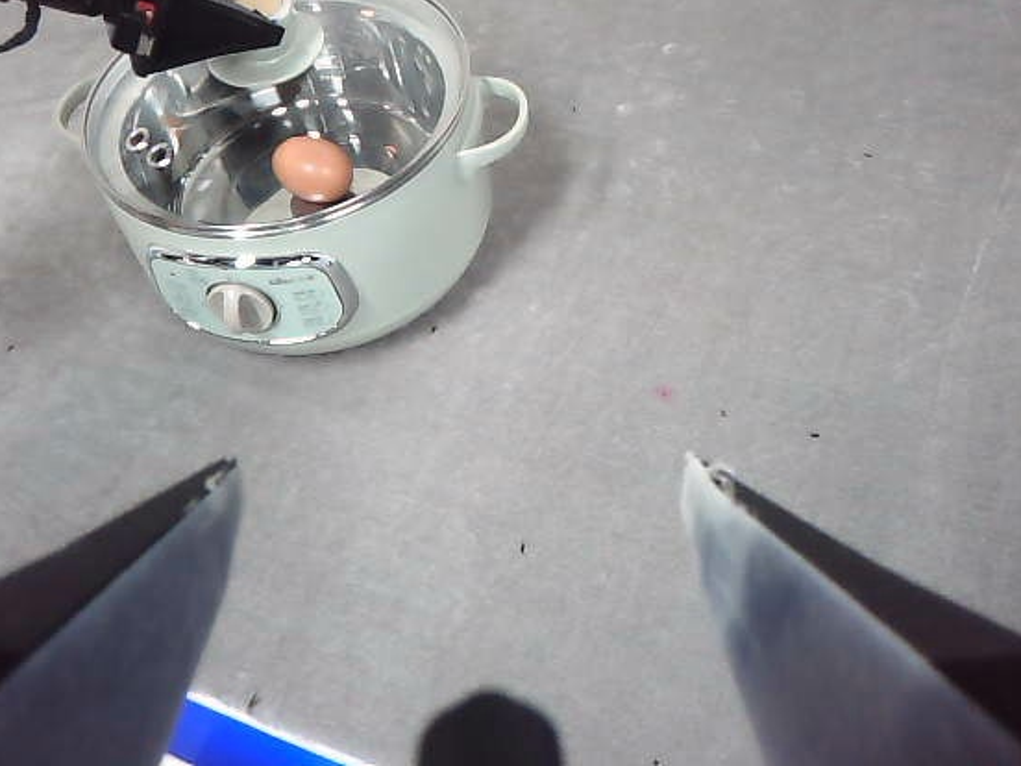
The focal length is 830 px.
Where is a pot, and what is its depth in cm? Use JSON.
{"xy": [265, 271], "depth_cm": 45.8}
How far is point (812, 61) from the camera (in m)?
0.67
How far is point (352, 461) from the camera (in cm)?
50.8
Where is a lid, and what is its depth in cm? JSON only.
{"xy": [182, 141], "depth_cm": 54.4}
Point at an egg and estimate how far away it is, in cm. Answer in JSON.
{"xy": [313, 169], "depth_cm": 51.9}
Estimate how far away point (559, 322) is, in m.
0.55
